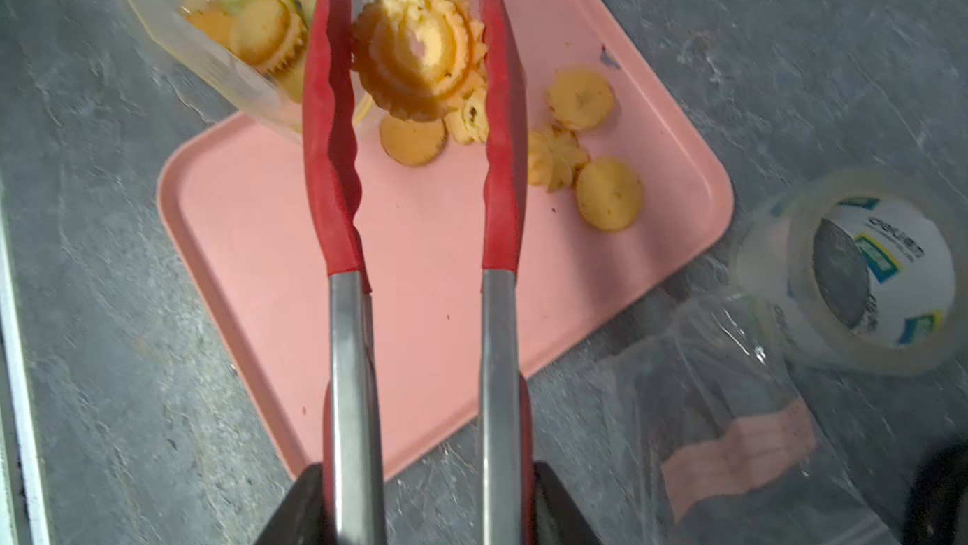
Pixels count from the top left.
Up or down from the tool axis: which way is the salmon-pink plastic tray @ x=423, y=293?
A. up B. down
B. down
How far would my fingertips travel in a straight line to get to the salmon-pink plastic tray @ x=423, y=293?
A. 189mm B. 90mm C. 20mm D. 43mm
A. 189mm
